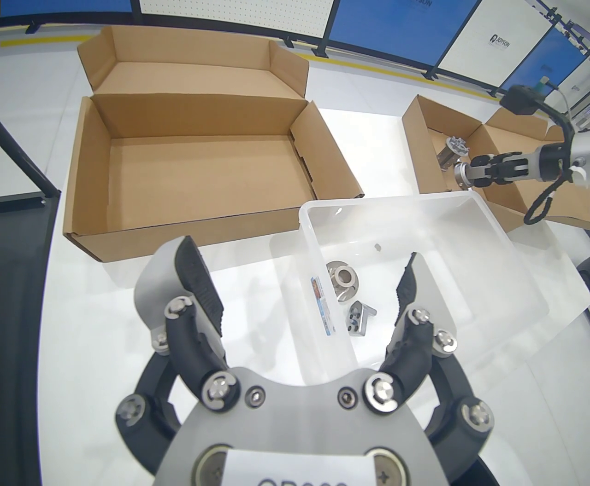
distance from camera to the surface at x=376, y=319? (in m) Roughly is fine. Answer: Roughly 0.30 m from the viewpoint.
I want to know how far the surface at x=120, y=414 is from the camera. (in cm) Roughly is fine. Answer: 6 cm or so.
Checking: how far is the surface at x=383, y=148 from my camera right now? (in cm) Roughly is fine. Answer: The camera is 47 cm from the surface at x=383, y=148.
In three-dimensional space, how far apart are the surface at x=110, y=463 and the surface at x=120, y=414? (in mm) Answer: It comes to 209 mm.
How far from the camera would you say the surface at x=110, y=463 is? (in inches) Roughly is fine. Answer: I'd say 7 in.
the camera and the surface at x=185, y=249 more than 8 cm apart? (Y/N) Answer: Y.
